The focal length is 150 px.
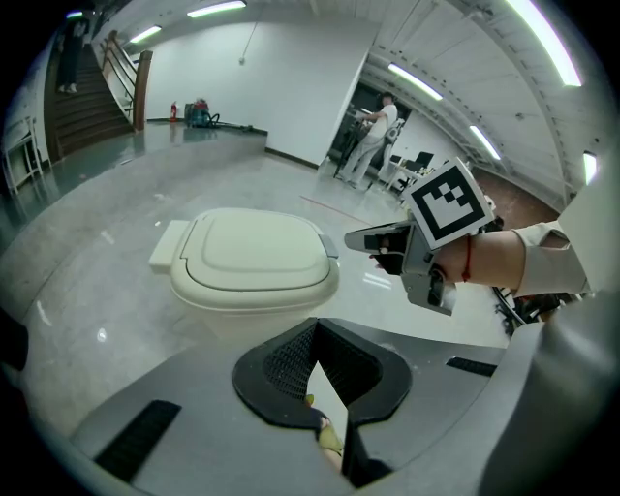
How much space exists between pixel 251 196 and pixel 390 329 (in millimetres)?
1275

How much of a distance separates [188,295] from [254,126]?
295.0 centimetres

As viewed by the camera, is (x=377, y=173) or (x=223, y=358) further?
(x=377, y=173)

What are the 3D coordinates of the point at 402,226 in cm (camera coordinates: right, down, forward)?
(10.5, -2.5, 15.6)

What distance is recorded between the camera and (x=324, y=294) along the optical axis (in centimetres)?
21.1

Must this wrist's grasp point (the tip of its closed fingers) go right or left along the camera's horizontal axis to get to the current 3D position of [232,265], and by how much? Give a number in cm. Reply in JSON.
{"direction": "left", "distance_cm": 11.5}

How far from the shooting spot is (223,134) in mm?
1424

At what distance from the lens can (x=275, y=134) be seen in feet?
6.759

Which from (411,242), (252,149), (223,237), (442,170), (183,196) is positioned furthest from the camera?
(252,149)

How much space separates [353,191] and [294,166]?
0.981 metres

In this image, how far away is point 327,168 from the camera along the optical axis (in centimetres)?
279.4

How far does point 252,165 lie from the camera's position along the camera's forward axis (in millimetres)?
1580

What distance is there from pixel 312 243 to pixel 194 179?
133.3 cm

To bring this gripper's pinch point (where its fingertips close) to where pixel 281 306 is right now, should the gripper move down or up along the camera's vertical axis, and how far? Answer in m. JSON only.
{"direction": "down", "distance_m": 0.023}

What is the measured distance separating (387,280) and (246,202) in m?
1.113

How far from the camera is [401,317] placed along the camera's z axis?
0.712 metres

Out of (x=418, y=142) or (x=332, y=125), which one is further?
(x=418, y=142)

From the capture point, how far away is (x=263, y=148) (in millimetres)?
2139

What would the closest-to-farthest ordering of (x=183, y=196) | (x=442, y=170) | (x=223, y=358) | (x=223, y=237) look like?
(x=442, y=170)
(x=223, y=237)
(x=223, y=358)
(x=183, y=196)

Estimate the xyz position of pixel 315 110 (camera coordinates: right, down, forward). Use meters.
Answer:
(0.033, -2.132, 1.791)

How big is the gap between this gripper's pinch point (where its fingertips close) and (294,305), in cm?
8.9

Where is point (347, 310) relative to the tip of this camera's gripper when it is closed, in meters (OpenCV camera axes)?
(0.152, 0.241, 0.537)

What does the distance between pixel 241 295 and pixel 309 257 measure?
4.92 inches

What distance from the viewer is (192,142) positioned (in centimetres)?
89.3

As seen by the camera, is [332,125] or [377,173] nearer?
[332,125]

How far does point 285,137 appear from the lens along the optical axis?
208.3 centimetres

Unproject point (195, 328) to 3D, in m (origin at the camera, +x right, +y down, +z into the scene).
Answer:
(-0.392, 0.270, 0.373)
